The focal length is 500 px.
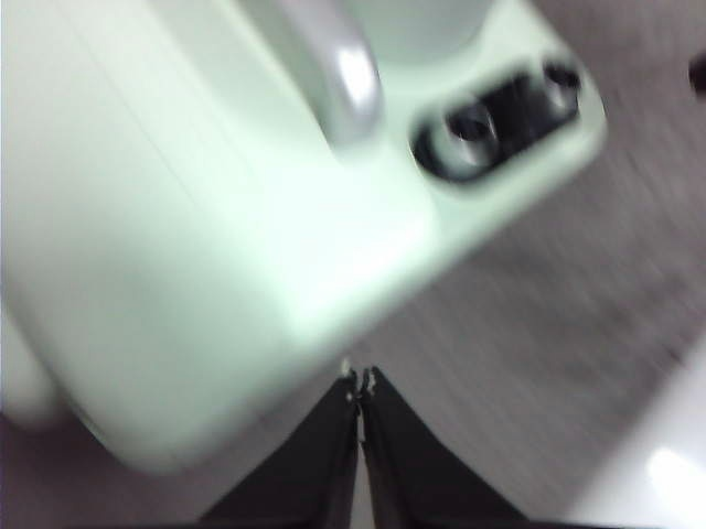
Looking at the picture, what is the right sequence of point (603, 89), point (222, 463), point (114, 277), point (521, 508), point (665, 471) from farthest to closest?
1. point (603, 89)
2. point (665, 471)
3. point (521, 508)
4. point (222, 463)
5. point (114, 277)

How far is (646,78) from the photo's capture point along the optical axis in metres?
0.459

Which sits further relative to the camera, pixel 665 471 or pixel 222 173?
pixel 665 471

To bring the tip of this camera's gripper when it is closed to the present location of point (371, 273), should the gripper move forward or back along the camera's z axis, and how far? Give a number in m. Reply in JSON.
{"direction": "forward", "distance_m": 0.084}

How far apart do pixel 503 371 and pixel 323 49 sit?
0.204 meters

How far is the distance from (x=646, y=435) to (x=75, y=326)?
310 millimetres

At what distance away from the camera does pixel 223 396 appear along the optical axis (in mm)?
174

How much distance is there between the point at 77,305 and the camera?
0.575ft

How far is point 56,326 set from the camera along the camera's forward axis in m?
0.173

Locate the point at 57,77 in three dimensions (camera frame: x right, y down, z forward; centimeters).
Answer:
(-12.7, -7.9, 21.1)

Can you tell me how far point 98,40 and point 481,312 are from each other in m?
0.248

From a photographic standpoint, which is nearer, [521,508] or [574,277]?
[521,508]

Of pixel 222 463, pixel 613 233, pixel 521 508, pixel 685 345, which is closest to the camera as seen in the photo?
pixel 222 463

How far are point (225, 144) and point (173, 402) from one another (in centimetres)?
10.9

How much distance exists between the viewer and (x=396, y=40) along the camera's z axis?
0.266 m

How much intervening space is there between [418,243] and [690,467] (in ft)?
0.754

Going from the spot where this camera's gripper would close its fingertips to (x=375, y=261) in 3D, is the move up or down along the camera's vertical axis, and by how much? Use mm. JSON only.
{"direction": "up", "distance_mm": 31}

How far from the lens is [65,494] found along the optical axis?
0.222m

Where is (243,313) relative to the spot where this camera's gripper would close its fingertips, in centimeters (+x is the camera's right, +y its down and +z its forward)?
(-4.5, -1.2, 6.4)

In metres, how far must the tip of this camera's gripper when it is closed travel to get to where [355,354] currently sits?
0.160

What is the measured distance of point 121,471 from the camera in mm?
231

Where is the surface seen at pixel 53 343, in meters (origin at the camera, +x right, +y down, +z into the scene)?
(-0.105, 0.027, 0.172)

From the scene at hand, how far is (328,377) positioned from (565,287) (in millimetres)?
173

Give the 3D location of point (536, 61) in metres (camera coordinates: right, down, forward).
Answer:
(0.117, -0.136, 0.336)

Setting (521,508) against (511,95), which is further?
(511,95)

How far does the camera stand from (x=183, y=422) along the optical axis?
0.169 metres

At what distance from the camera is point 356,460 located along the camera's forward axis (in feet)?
0.379
